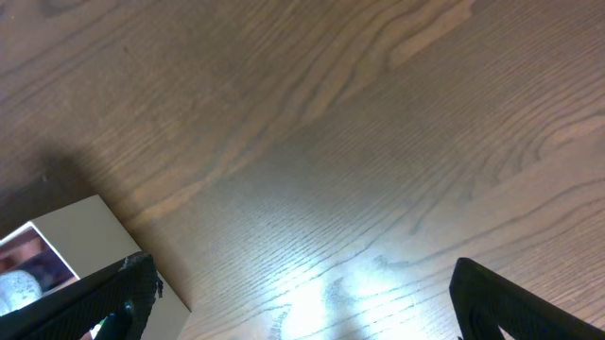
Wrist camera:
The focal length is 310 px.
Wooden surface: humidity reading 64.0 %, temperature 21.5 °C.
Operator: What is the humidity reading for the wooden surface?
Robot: The humidity reading for the wooden surface is 64.0 %.
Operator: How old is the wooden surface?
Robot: The photo doesn't show how old the wooden surface is, so I can't tell.
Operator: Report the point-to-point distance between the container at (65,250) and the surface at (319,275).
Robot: 26.8 cm
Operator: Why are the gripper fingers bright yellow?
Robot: The gripper fingers aren't yellow; they are black.
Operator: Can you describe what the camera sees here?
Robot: The view is mostly a dark brown wooden surface with visible grain and a bright patch of reflected light near the bottom. A pale box-like object with something clear or whitish inside is partly in view at the lower left. Two black gripper fingers reach in from the bottom edge.
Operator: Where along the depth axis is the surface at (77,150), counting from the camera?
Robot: 35.6 cm
